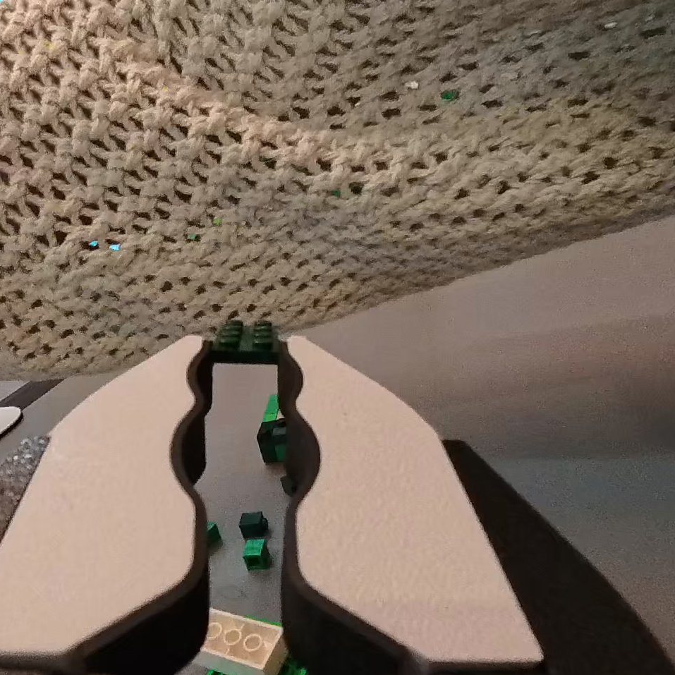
Check whether the distance from the camera to point column 398, row 590 exceeds 30 mm. Write 1 for yes and 0 for no.
1
What's the camera's distance to point column 66, row 204 in mm? Number only.
156
how far is point column 590, row 160 from point column 42, row 458 in real life
Measure in mm. Number only.
160
Give me the range from the camera to point column 42, row 458. Measure in mm. Number only.
82
What distance is point column 356, row 623 from the camera at in mm? Number only.
65
